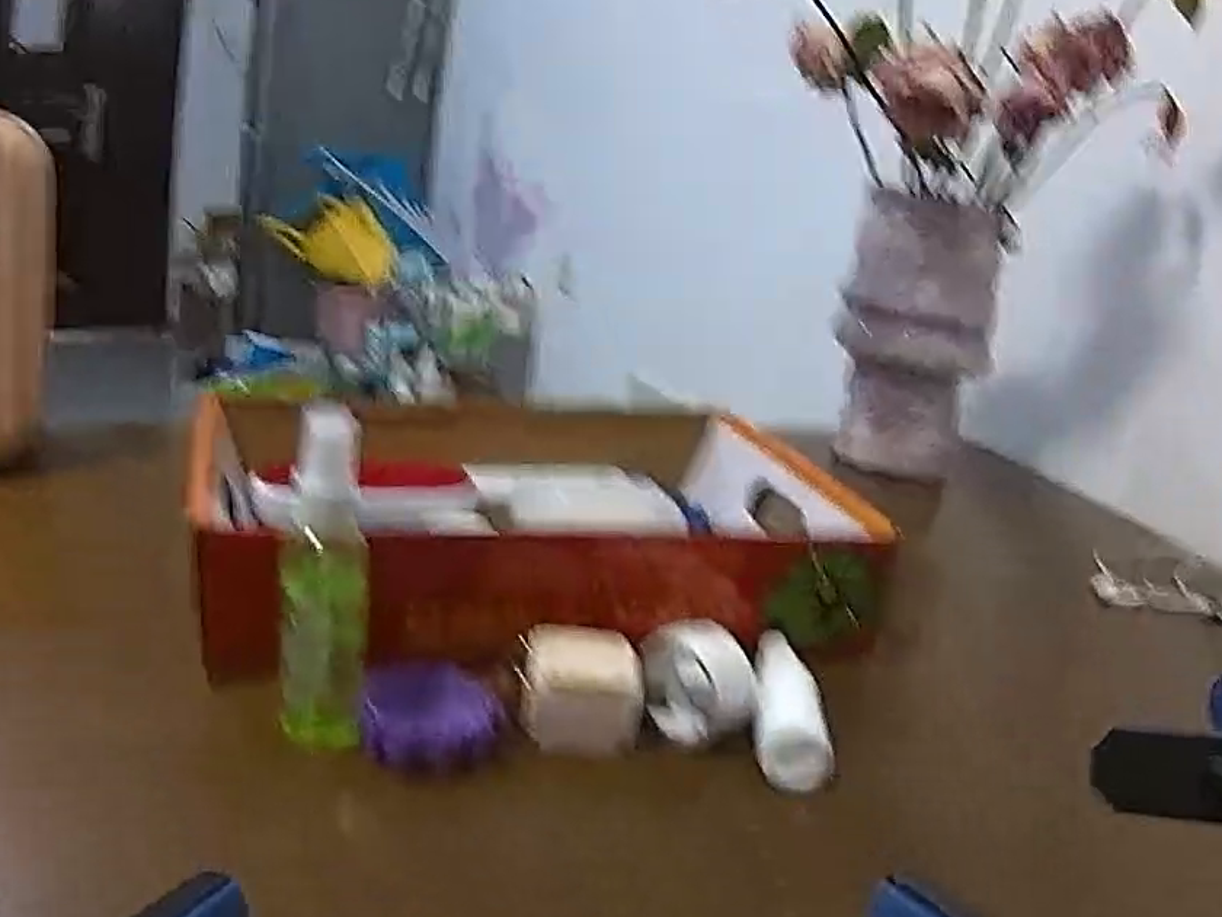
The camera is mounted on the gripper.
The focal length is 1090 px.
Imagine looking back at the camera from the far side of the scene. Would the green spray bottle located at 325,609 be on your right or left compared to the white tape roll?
Right
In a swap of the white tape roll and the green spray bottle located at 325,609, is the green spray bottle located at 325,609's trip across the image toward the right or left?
Right
